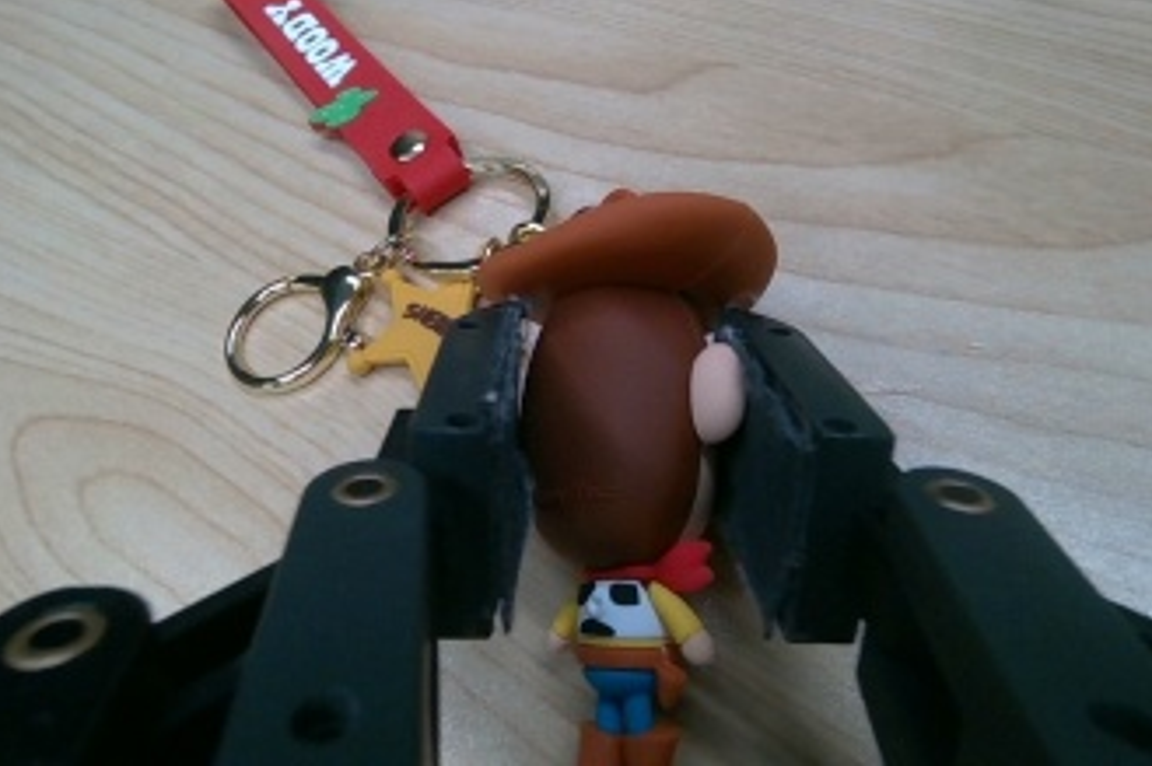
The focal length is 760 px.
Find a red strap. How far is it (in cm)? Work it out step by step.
Pixel: (372, 113)
Edges: (308, 98), (363, 48)
Span in pixels = sqrt((363 - 308)**2 + (98 - 48)**2) = 74 px
Physical span ~ 1.6 cm
Depth = focal length * physical span / span in pixels = 760 * 1.6 / 74 = 16.4 cm
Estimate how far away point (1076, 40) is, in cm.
13.6
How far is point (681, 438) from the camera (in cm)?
8.7
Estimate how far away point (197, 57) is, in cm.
19.0
